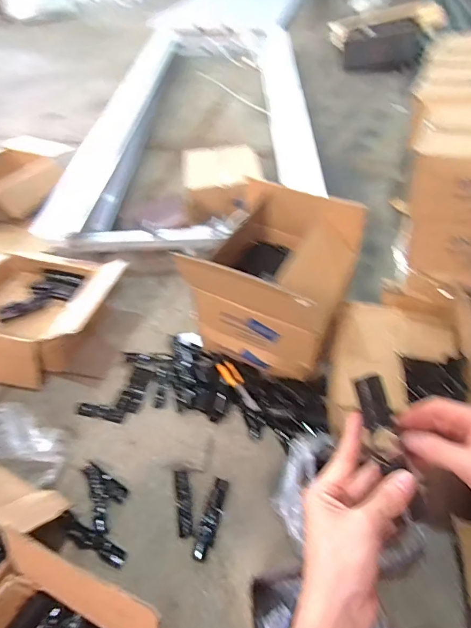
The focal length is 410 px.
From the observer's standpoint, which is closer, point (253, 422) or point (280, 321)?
point (280, 321)

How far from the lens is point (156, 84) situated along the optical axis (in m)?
2.29

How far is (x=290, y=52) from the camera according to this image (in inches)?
88.19

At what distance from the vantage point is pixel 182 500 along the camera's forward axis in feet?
2.83

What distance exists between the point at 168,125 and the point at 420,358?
1876 mm

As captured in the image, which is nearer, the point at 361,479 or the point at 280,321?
the point at 361,479

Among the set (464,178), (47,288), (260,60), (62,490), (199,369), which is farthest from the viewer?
(260,60)

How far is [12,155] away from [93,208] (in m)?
0.67

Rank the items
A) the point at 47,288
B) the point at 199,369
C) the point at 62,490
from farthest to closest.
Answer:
the point at 47,288 > the point at 199,369 > the point at 62,490

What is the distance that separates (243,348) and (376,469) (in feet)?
2.12

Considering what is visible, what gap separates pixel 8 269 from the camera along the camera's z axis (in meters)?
1.24

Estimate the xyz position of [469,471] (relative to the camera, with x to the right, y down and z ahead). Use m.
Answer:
(0.206, 0.138, 0.358)

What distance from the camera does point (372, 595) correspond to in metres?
0.32

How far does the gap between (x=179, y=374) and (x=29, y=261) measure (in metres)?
0.61

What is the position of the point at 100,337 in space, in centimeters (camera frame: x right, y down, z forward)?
(-36.8, 6.4, 114.4)

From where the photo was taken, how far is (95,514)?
2.817 ft

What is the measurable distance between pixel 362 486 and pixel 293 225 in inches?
30.02

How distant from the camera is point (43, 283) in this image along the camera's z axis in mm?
1231

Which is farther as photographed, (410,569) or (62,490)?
(62,490)

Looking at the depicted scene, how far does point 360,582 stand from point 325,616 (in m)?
0.04

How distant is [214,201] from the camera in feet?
4.81

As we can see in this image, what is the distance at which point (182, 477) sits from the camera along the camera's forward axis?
90.2cm

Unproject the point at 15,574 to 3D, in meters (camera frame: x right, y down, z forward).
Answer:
(-0.346, 0.409, 0.674)
